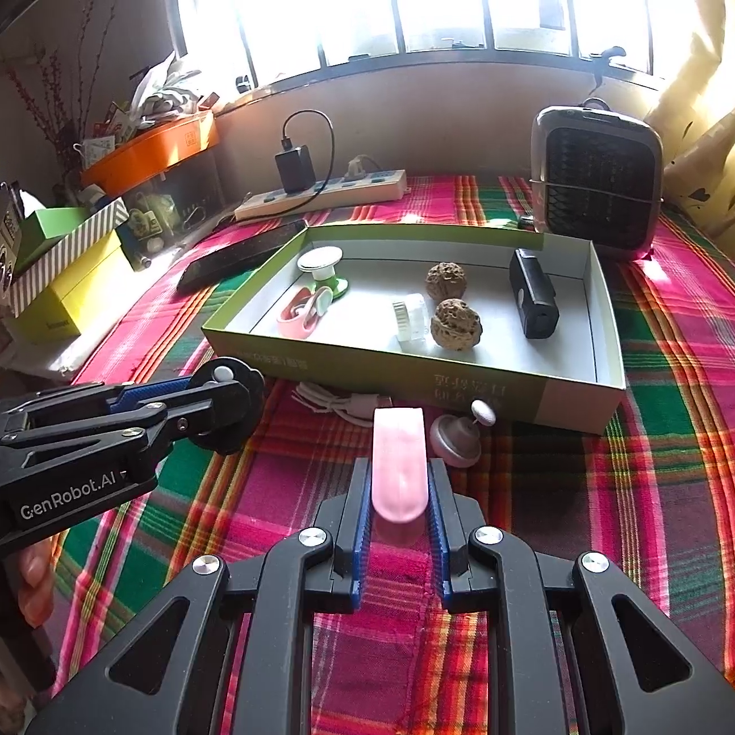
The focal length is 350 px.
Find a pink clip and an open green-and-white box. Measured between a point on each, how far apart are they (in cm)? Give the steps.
Pink clip: at (400, 470), depth ≈ 10.8 cm
Open green-and-white box: at (603, 319), depth ≈ 17.4 cm
Difference in the image plane ≈ 13.4 cm
Depth difference = 17.4 - 10.8 = 6.6 cm
Straight-line distance = √(difference in the image plane² + depth difference²) = √(13.4² + 6.6²) = 14.9 cm
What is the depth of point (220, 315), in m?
0.21
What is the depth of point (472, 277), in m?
0.25
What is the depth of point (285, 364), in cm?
19.4
